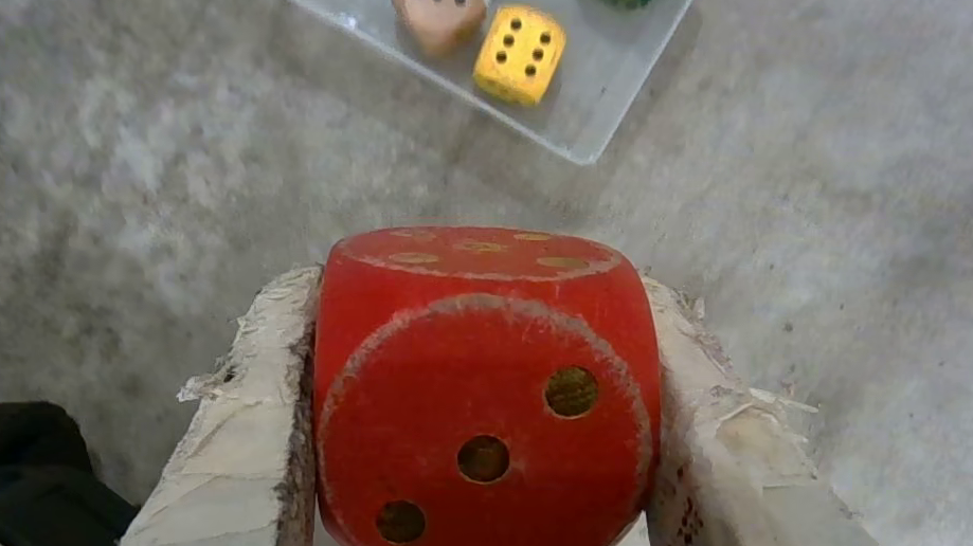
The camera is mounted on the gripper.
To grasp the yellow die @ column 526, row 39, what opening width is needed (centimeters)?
My estimate is 5.0 cm.
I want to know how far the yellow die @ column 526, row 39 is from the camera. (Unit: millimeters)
Somewhere near 446 mm.
